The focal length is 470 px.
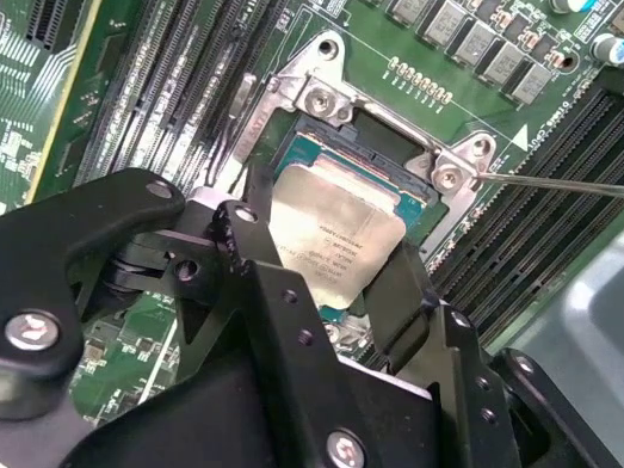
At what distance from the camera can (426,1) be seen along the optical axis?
126mm

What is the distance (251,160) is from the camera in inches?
5.79

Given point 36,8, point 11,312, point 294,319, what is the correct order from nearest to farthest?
point 11,312
point 294,319
point 36,8

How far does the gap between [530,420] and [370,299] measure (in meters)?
0.06

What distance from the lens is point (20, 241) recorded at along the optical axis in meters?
0.07

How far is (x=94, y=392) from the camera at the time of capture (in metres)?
0.19

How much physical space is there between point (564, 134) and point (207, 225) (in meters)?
0.11

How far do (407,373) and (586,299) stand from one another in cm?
9.7

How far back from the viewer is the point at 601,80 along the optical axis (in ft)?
0.46

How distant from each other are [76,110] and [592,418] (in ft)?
0.57

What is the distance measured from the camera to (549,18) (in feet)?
0.44

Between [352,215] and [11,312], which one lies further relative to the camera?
[352,215]

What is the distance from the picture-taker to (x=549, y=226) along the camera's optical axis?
0.16 meters

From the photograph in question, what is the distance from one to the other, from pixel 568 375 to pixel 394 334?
7.6cm

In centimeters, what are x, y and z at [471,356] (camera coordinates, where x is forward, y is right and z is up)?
(10.3, 3.5, -2.7)

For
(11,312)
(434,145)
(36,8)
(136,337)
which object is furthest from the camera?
(136,337)

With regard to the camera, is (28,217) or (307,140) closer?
(28,217)

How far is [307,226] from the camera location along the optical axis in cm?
14.1

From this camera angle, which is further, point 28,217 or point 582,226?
point 582,226

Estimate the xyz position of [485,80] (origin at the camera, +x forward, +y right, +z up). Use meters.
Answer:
(0.140, 0.051, 0.045)

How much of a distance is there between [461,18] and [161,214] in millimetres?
94

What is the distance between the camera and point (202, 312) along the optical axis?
0.351ft

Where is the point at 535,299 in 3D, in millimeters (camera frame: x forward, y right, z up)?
(177, 83, -24)
